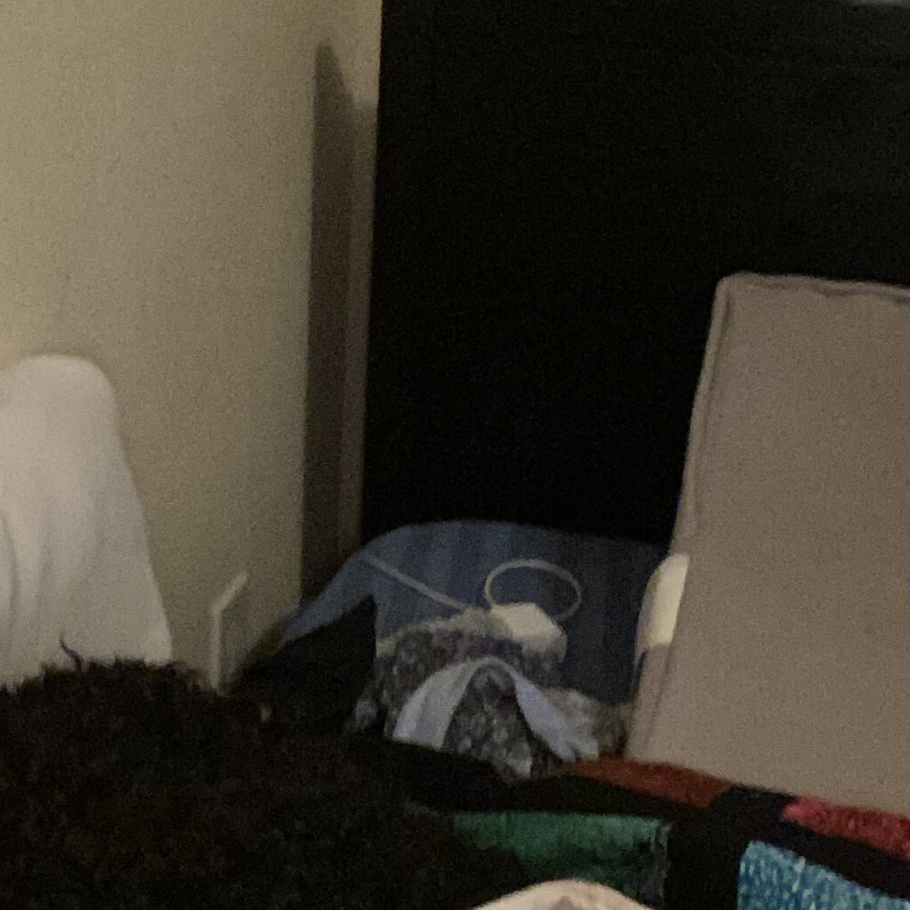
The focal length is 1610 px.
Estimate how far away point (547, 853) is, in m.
1.198
